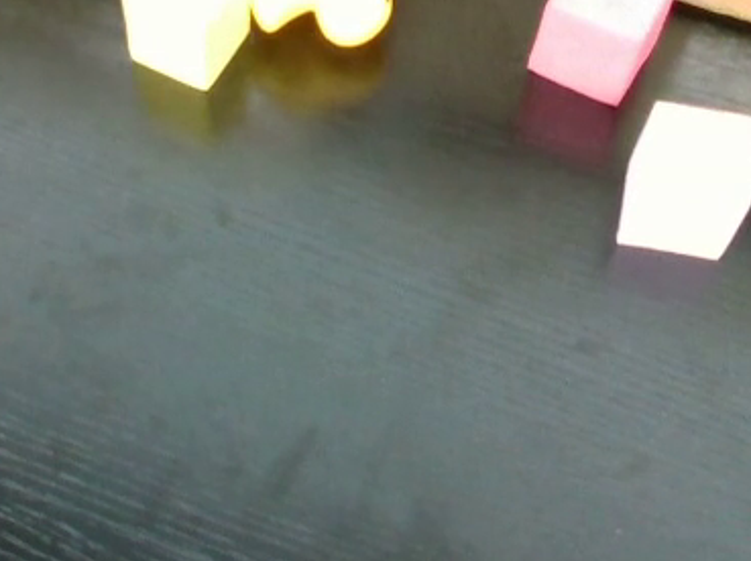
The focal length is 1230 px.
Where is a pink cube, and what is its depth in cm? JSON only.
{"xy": [607, 9], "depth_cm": 46.7}
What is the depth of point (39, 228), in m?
0.463
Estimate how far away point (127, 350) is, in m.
0.441
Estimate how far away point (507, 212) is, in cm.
46.7
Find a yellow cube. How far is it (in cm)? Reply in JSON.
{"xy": [186, 3], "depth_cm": 47.4}
